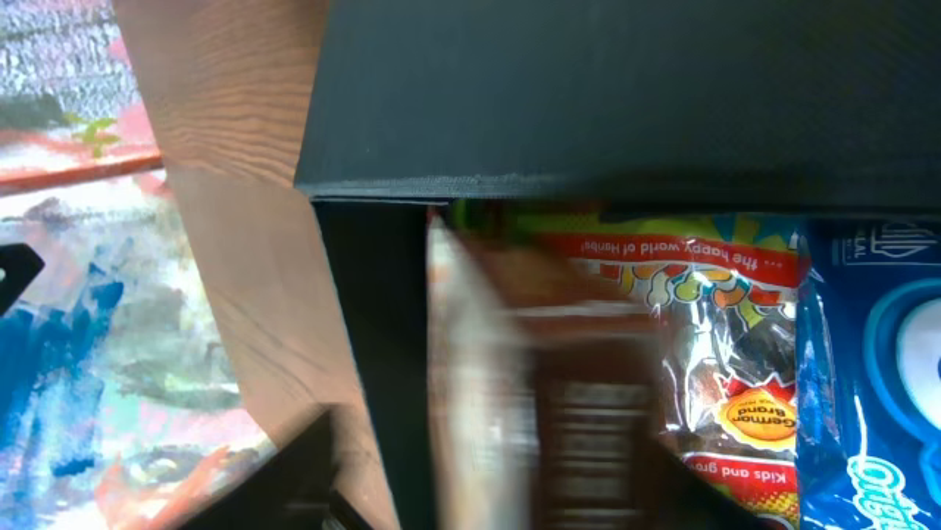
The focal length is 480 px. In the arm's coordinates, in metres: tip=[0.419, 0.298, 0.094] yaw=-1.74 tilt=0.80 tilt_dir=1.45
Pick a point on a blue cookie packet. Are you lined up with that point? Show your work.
Blue cookie packet: pixel (871, 289)
Spot straight below the gripper: (650, 301)
Offset right in the picture ≈ 0.046 m
Offset up in the picture ≈ 0.028 m
Picture right, in the arm's axes = (cos(yaw), sin(yaw)) = (cos(-1.74), sin(-1.74)) = (-0.168, -0.986)
Picture up, in the arm's axes = (-sin(yaw), cos(yaw)) = (0.986, -0.168)
Move = offset right * picture right + offset up * picture up = 0.046 * (-0.168, -0.986) + 0.028 * (0.986, -0.168) = (0.020, -0.050) m
Target = tip + move = (0.419, 0.298) + (0.020, -0.050) = (0.439, 0.248) m
Distance to move = sqrt(0.020^2 + (-0.050)^2) = 0.054 m
Lined up (within 0.02 m)? 0.054 >= 0.02, so no
